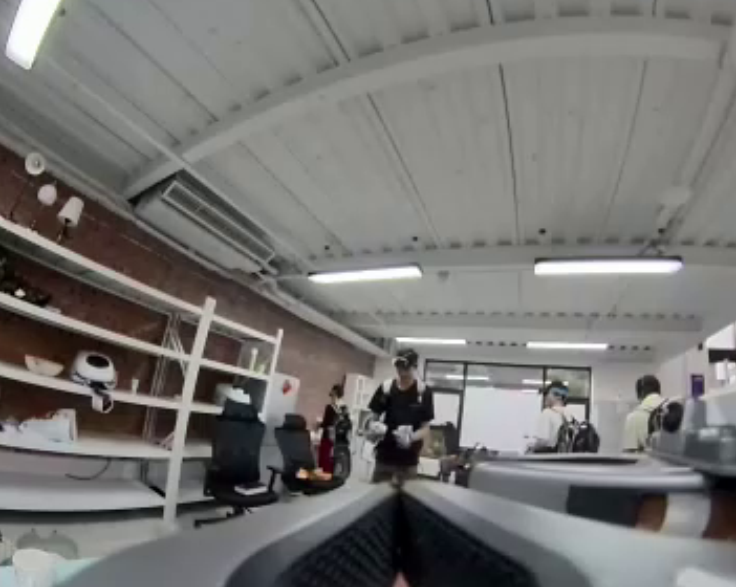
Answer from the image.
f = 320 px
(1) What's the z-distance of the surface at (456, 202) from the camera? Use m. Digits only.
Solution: 2.403
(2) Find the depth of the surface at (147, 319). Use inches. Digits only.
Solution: 109.1
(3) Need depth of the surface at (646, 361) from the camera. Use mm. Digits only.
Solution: 4325
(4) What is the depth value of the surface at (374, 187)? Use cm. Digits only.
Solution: 243.0
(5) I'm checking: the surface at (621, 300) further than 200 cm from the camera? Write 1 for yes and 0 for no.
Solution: 1
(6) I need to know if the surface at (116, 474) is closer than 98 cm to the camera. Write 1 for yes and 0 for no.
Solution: 0
